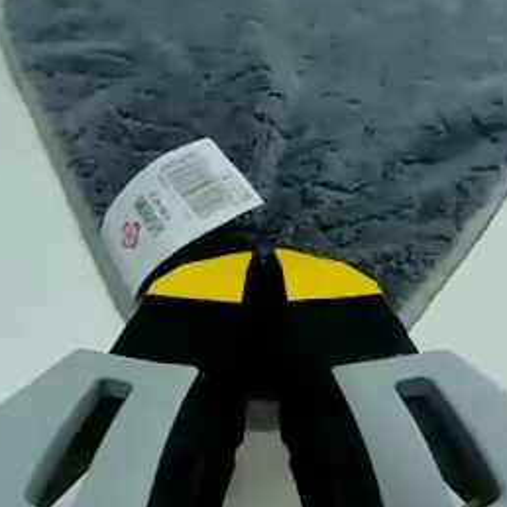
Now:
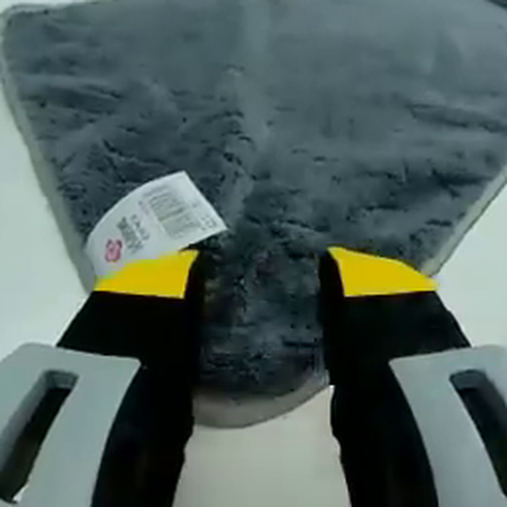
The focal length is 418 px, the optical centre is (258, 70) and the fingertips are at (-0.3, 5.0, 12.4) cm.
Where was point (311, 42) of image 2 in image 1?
out of view
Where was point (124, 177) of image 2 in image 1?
[143, 146]
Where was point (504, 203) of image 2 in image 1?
out of view
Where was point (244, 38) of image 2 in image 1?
out of view
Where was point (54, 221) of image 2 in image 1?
[65, 200]
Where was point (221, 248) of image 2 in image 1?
[256, 226]
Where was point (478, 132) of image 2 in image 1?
out of view
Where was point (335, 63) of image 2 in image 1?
[356, 10]
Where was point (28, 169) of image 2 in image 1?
[36, 145]
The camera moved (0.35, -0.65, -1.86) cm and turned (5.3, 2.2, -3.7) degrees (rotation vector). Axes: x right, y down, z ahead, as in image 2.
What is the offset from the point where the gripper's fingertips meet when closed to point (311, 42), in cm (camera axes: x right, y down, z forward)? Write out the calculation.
In image 1: out of view, so can't triangulate
Estimated depth ≈ 33.9 cm
Right of the camera = (x - centre x) · depth / focal length = (311 - 258) · 33.9 / 418 = 4.3 cm
Down from the camera = (y - centre y) · depth / focal length = (42 - 70) · 33.9 / 418 = -2.3 cm
From the fingertips = (right, down, depth) - fingertips = (4.3, -2.3, 33.9) - (-0.3, 5.0, 12.4) = (4.6, -7.3, 21.5) cm
Would closing now pinch that exact spot? no
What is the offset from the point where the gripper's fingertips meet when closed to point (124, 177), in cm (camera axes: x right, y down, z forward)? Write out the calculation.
In image 1: (143, 146)
Lens distortion: too large to triangulate
Estimated depth ≈ 18.2 cm
Right of the camera ≈ -6.2 cm
Down from the camera ≈ 5.0 cm
From the fingertips = (right, down, depth) - fingertips = (-6.2, 5.0, 18.2) - (-0.3, 5.0, 12.4) = (-5.9, 0.0, 5.8) cm
Would closing now pinch that exact spot? no
